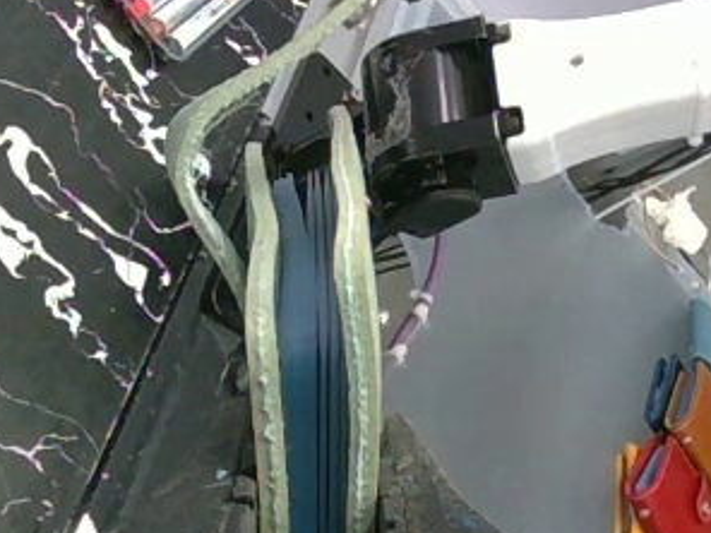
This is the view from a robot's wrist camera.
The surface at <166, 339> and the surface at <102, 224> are 6.2 centimeters apart.
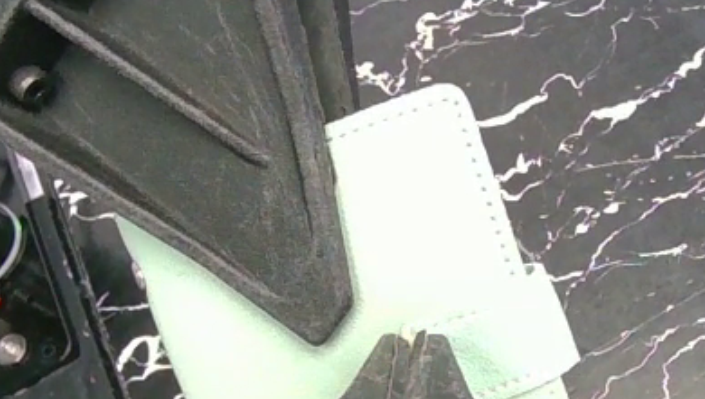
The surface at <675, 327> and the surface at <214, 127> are 34.1 centimeters apart.
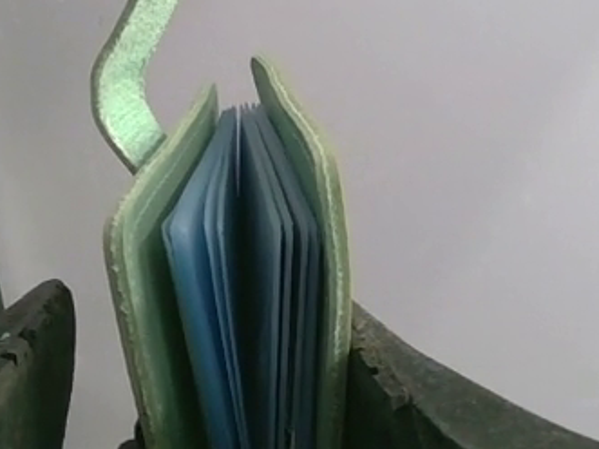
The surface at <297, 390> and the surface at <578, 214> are 59.4 centimeters apart.
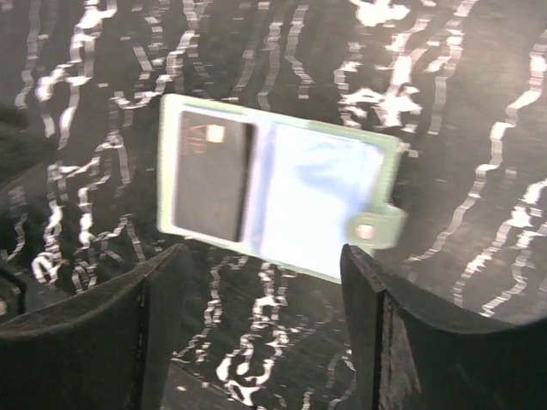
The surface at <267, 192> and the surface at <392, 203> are 8.1 centimeters apart.
